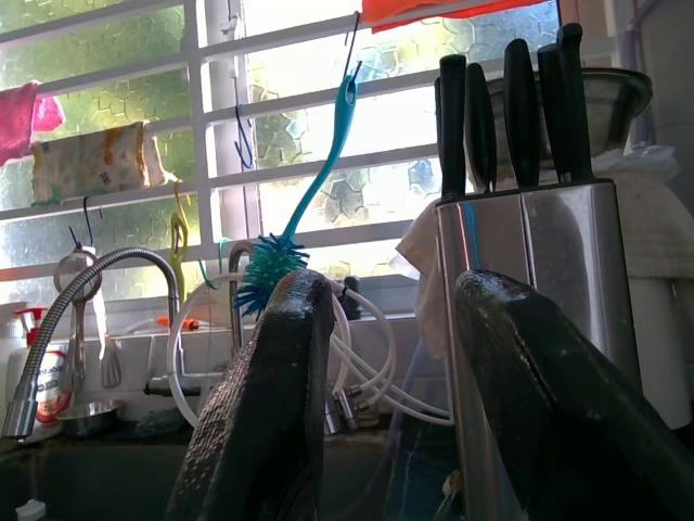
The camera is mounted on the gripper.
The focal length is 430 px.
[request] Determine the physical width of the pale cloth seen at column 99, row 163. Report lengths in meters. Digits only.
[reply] 0.109
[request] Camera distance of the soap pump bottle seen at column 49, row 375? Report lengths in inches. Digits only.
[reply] 25.2
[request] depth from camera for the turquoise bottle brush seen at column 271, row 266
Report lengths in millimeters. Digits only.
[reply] 430
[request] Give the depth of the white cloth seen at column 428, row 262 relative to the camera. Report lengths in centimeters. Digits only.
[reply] 45.0
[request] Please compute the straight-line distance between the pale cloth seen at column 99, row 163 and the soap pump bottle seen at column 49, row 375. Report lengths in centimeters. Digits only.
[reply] 34.2
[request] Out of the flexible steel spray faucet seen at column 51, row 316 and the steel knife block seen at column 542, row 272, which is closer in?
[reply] steel knife block
